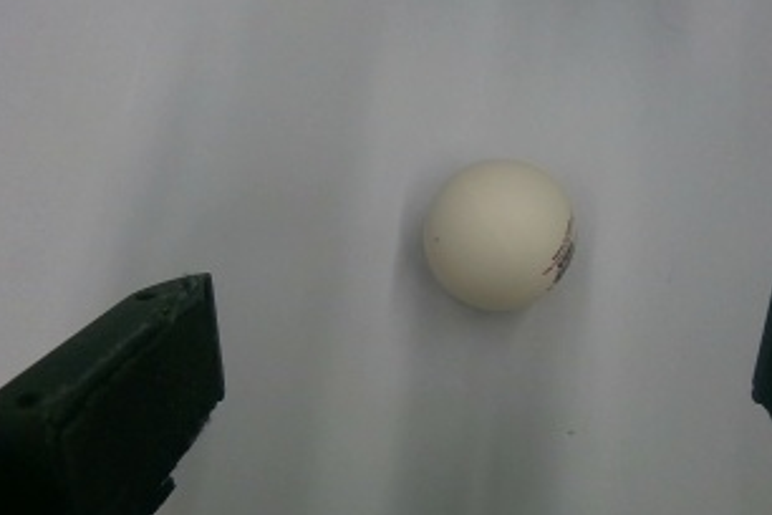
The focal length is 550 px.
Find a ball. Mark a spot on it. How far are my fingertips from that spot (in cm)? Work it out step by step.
Where the fingertips would meet: at (485, 294), depth ≈ 11.4 cm
Ball: at (500, 233), depth ≈ 13.3 cm
Ahead = object depth − fingertip depth = 13.3 − 11.4 = 1.9 cm
Right of the fingertips ≈ 0.5 cm
Down from the fingertips ≈ -1.3 cm
Total distance = √(ahead² + right² + down²) = √(1.9² + 0.5² + (-1.3)²) = 2.4 cm
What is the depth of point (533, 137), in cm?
17.9
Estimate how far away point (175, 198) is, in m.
0.181
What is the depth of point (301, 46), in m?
0.189
